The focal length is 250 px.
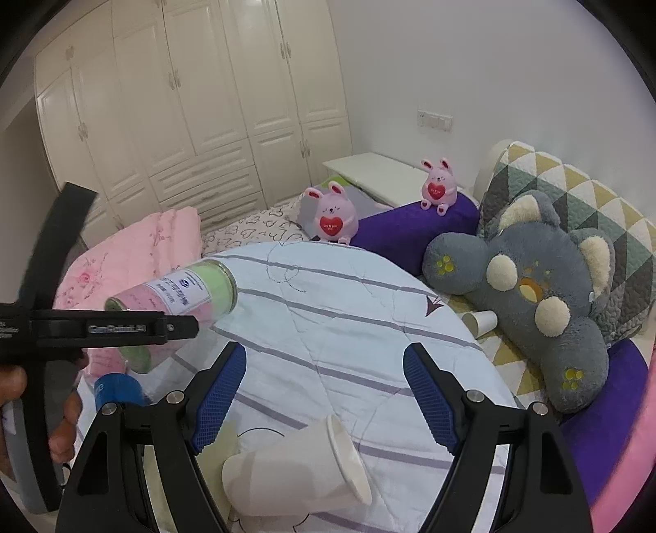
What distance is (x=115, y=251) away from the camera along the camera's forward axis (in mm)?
951

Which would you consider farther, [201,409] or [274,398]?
[274,398]

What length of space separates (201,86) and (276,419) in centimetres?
192.8

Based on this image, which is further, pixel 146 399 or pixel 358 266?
pixel 358 266

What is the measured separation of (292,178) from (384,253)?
1.498 metres

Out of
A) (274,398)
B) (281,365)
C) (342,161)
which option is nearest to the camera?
(274,398)

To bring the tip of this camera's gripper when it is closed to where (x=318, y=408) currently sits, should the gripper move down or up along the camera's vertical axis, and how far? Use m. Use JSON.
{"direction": "down", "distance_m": 0.076}

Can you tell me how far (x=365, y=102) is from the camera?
1.417 meters

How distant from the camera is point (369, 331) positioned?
25.8cm

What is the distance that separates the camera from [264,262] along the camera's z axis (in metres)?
0.377

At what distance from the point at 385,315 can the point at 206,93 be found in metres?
1.860

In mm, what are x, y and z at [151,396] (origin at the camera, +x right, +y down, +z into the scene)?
(-202, 134, 222)

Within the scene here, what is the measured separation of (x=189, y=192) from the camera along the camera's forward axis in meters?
1.622

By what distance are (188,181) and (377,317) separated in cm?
185.0

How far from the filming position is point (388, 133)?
4.537 ft

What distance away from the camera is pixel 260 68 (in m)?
1.260

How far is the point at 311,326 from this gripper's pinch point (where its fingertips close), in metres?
0.147

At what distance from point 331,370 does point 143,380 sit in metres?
0.236

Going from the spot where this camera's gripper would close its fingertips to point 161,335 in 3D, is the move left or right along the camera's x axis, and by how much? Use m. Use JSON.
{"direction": "left", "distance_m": 0.107}

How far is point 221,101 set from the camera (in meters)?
1.320

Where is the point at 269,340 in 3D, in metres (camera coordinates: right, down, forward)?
(-0.059, 0.064, 0.270)

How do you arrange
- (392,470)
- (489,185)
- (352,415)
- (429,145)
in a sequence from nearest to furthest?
(392,470) < (352,415) < (489,185) < (429,145)

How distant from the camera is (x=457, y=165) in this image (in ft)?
3.315

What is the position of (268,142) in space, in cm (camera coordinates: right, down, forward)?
(-41.3, -103.3, 164.7)

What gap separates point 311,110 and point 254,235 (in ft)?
3.680

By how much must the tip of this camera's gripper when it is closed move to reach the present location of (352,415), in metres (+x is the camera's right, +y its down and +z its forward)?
(0.024, 0.078, 0.067)

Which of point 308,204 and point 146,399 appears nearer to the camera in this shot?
point 146,399
